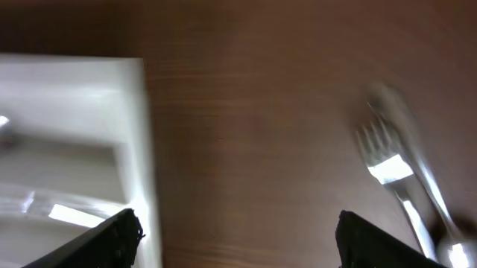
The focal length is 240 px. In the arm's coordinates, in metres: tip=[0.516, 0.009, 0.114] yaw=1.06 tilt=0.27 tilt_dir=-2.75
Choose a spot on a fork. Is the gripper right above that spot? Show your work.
Fork: at (378, 138)
Spot straight below the gripper: (266, 140)
Offset right in the image ~ 0.085 m
Offset up in the image ~ 0.008 m
Image right, in the arm's axes = (cos(yaw), sin(yaw)) = (cos(1.06), sin(1.06)) = (0.489, 0.872)
Image up, in the arm's axes = (-sin(yaw), cos(yaw)) = (-0.872, 0.489)
Move = offset right * image right + offset up * image up = 0.085 * (0.489, 0.872) + 0.008 * (-0.872, 0.489) = (0.035, 0.078) m
Goal = tip + move = (0.516, 0.009) + (0.035, 0.078) = (0.551, 0.087) m
Distance to move = sqrt(0.035**2 + 0.078**2) = 0.085 m
Lined up (within 0.02 m)? 0.085 >= 0.02, so no
